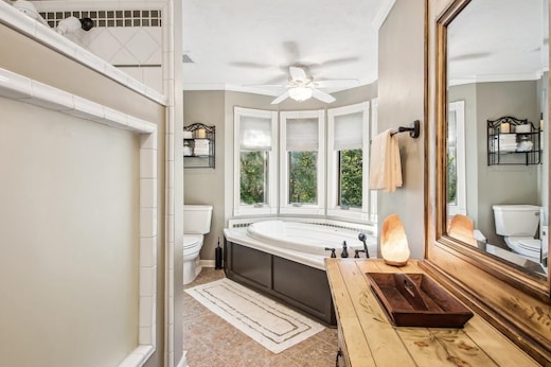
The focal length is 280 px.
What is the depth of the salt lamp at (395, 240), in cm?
130.4
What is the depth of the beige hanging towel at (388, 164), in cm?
172.2
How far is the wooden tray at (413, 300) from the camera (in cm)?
101.1
